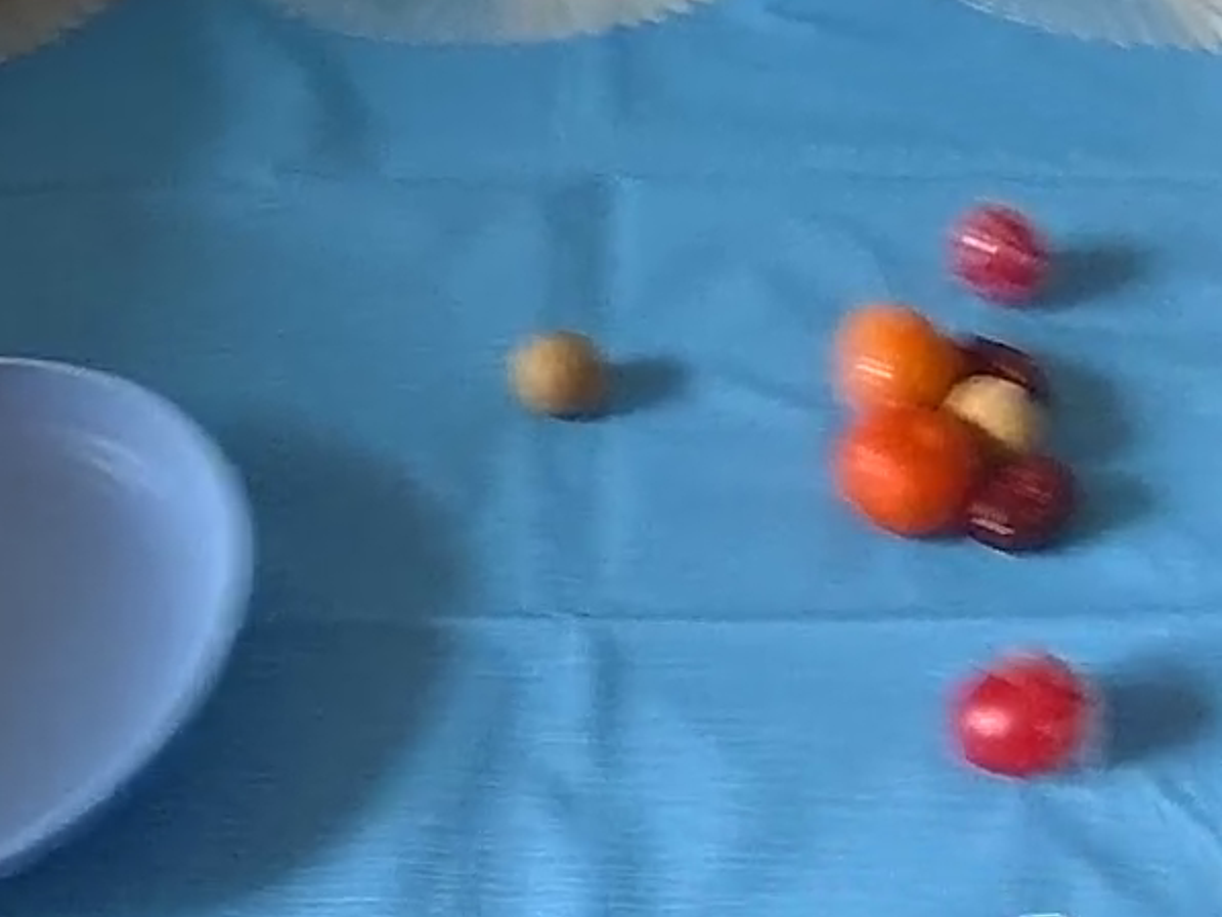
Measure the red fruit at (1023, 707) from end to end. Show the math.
Actual span ≈ 2.8 cm
Opposite edges: (1023, 653), (1023, 778)
Span in the image = 778 − 653 = 125 px
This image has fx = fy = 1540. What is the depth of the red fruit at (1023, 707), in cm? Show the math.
Distance from the camera = focal length × actual span ÷ span in the image = 1540 × 2.8 ÷ 125 = 34.5 cm
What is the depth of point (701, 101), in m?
0.568
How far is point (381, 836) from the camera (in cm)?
34.0
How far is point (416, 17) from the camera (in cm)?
63.3
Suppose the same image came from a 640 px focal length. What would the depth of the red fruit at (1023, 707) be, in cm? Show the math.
Distance from the camera = focal length × actual span ÷ span in the image = 640 × 2.8 ÷ 125 = 14.3 cm
